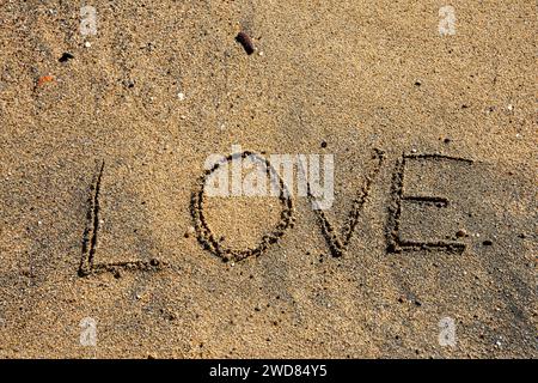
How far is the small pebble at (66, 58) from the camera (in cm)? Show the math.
Edges: (58, 61), (73, 54)
Real size: about 8.8 cm
Size in the image = sqrt((73 - 58)^2 + (61 - 54)^2) = 17 px
Focal length: about 690 px
Depth = focal length * real size / size in the image = 690 * 8.8 / 17 = 357.2 cm
